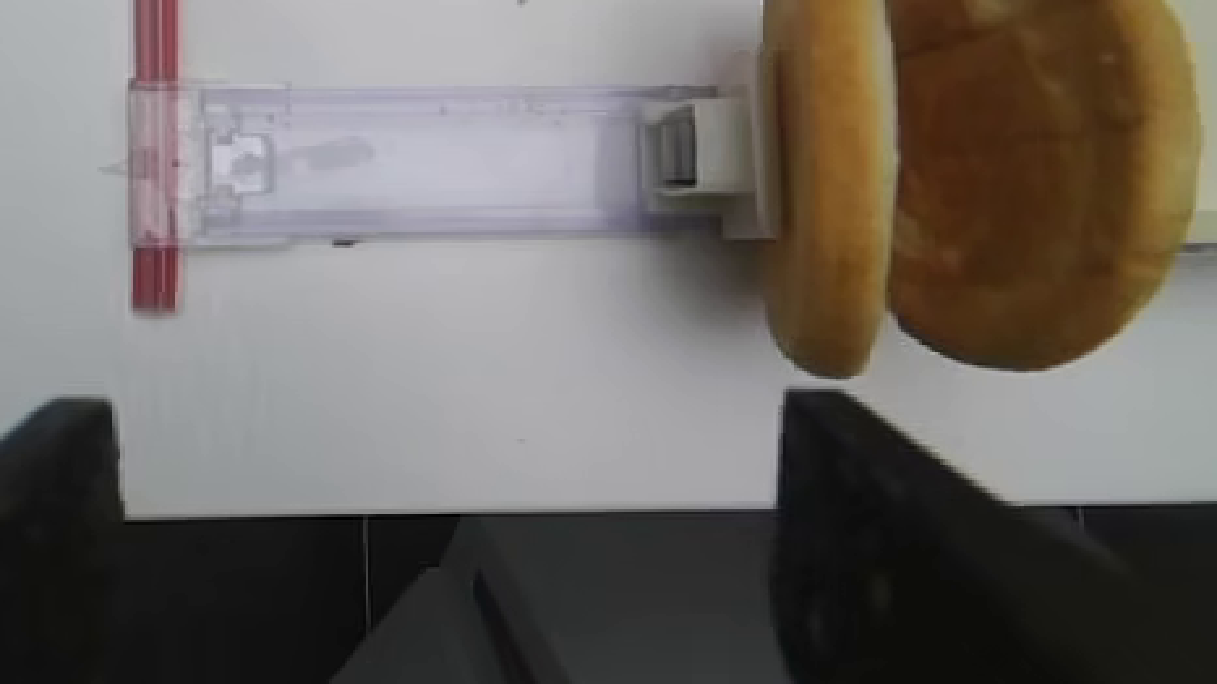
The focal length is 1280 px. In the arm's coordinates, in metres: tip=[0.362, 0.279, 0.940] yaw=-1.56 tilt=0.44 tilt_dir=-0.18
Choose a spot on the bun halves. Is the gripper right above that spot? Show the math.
Bun halves: pixel (972, 147)
Going straight down, the gripper lands at: (375, 349)
Error right in the image ~ 0.115 m
Error up in the image ~ 0.043 m
Image right, in the arm's axes = (cos(yaw), sin(yaw)) = (cos(-1.56), sin(-1.56)) = (0.011, -1.000)
Image up, in the arm's axes = (-sin(yaw), cos(yaw)) = (1.000, 0.011)
Move = error right * image right + error up * image up = 0.115 * (0.011, -1.000) + 0.043 * (1.000, 0.011) = (0.044, -0.115) m
Goal = tip + move = (0.362, 0.279) + (0.044, -0.115) = (0.406, 0.164) m
Distance to move = sqrt(0.044**2 + (-0.115)**2) = 0.123 m
Lined up (within 0.02 m)? 0.123 >= 0.02, so no
